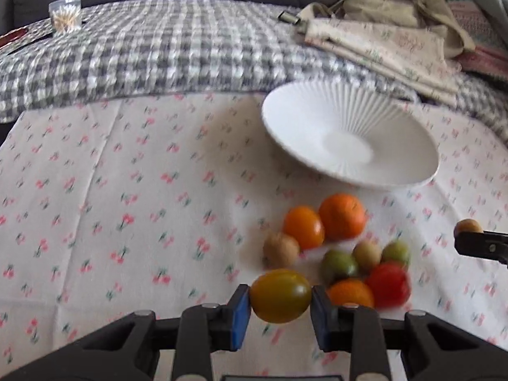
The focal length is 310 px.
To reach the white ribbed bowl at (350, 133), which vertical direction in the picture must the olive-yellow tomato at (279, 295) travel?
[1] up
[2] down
1
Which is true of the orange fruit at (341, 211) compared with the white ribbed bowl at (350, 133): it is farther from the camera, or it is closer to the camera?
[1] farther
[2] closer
2
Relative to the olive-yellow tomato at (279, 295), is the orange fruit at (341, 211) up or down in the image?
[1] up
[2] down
1
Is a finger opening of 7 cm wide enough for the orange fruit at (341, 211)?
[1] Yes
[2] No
1
